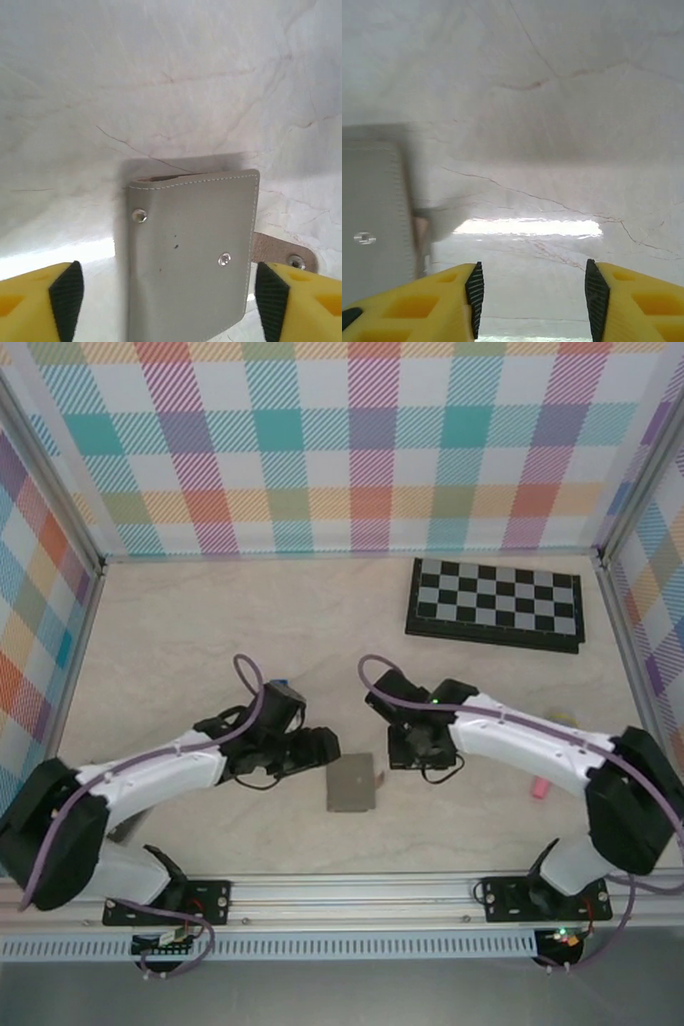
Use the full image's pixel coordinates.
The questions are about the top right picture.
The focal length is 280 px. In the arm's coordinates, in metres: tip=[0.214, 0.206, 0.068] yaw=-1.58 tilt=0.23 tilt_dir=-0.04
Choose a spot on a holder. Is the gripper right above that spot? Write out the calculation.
Holder: at (352, 220)
Where the gripper would land: (532, 206)
Offset right in the image ≈ -0.098 m
Offset up in the image ≈ -0.003 m
Image right, in the arm's axes = (cos(yaw), sin(yaw)) = (cos(-1.58), sin(-1.58)) = (-0.009, -1.000)
Image up, in the arm's axes = (-sin(yaw), cos(yaw)) = (1.000, -0.009)
Move = offset right · image right + offset up · image up = -0.098 · (-0.009, -1.000) + (-0.003) · (1.000, -0.009) = (-0.002, 0.098) m
Target = tip + move = (0.214, 0.206) + (-0.002, 0.098) = (0.212, 0.304) m
Distance to move = √((-0.002)² + 0.098²) = 0.098 m
Lined up (within 0.02 m)? 0.098 ≥ 0.02, so no
